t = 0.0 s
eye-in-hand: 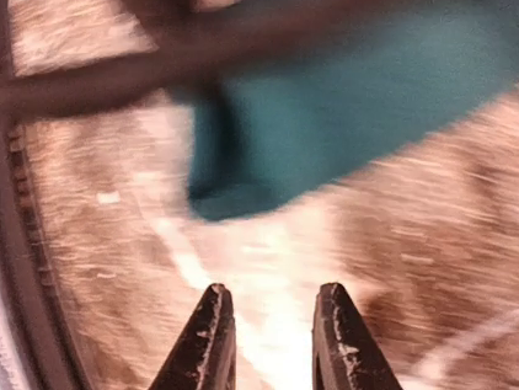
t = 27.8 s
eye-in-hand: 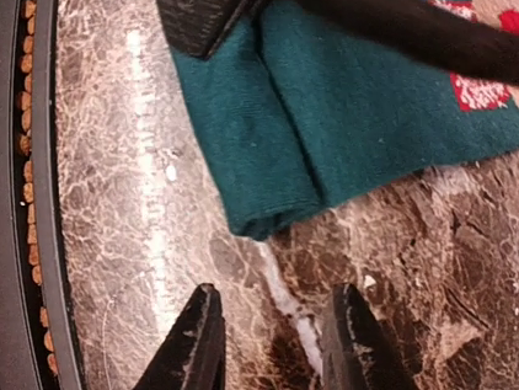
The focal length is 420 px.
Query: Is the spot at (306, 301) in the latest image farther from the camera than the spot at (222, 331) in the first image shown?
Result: yes
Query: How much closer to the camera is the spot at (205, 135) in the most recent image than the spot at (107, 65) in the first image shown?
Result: 0.061 m
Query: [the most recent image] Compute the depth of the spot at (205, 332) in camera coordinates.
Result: 0.065 m
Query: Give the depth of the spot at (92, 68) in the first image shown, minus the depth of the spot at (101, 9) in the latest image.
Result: 0.042 m
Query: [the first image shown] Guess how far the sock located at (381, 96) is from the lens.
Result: 0.132 m
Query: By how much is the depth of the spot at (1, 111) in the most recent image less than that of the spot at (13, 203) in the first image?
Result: 0.061 m
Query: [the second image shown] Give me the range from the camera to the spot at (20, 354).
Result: 0.131 m
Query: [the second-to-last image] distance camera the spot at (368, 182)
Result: 0.136 m
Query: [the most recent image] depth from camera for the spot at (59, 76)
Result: 0.138 m
